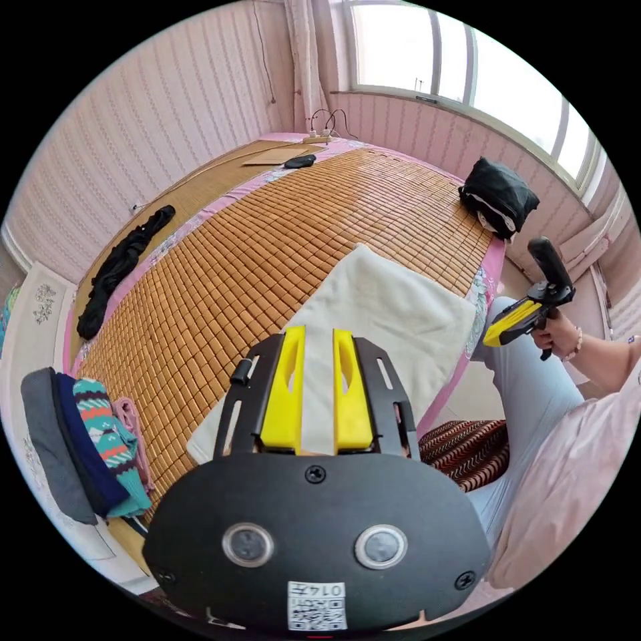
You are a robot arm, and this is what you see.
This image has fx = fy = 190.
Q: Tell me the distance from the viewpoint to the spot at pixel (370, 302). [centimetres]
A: 35.8 cm from the camera.
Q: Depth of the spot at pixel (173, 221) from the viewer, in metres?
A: Maybe 0.635 m.
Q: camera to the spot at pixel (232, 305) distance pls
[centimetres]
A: The depth is 40.8 cm.
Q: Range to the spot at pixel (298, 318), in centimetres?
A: Roughly 35.8 cm.
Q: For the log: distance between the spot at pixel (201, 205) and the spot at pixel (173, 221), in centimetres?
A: I get 16.2 cm.
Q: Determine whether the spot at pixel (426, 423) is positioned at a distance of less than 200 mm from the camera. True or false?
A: false
